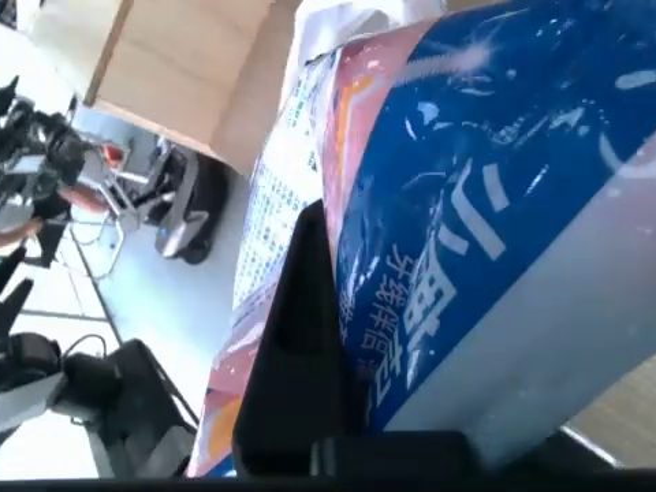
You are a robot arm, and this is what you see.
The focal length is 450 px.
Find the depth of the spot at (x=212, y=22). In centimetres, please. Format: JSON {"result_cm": 84.8}
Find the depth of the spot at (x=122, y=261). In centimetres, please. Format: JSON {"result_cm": 299.3}
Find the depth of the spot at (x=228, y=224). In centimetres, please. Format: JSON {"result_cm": 218.3}
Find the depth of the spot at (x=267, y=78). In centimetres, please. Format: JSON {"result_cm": 86.0}
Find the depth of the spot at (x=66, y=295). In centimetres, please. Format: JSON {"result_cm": 305.4}
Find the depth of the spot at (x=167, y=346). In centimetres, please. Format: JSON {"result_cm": 234.6}
